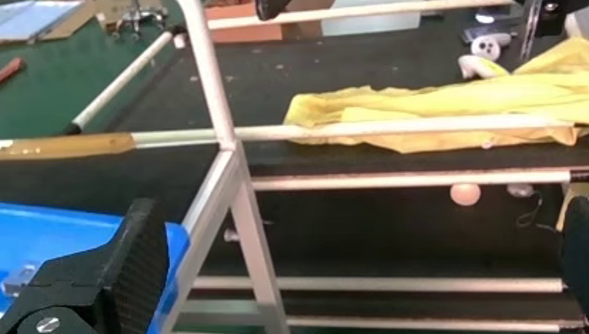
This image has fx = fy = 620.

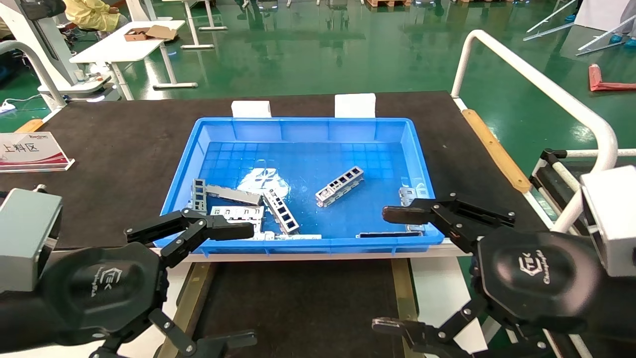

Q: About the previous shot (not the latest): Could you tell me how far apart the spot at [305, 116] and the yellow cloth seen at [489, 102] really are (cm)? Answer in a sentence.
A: The distance from the spot at [305, 116] to the yellow cloth seen at [489, 102] is 36.1 cm.
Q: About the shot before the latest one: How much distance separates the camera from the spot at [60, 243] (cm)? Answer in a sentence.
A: Relative to the camera, the spot at [60, 243] sits at a depth of 58.0 cm.
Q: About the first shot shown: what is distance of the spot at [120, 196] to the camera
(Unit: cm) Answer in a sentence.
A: The distance between the lens and the spot at [120, 196] is 73.0 cm.
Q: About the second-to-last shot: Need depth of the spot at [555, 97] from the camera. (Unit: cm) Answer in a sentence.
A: The spot at [555, 97] appears at a camera distance of 107.3 cm.
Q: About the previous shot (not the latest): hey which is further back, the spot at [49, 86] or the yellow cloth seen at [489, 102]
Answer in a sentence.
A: As for the spot at [49, 86] and the yellow cloth seen at [489, 102], the farther away is the spot at [49, 86].
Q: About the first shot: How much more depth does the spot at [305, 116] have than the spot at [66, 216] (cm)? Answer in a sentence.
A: Relative to the camera, the spot at [305, 116] is deeper than the spot at [66, 216] by 69.1 cm.
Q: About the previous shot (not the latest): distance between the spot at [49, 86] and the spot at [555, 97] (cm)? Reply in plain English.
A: Straight-line distance, the spot at [49, 86] to the spot at [555, 97]: 342.9 cm.
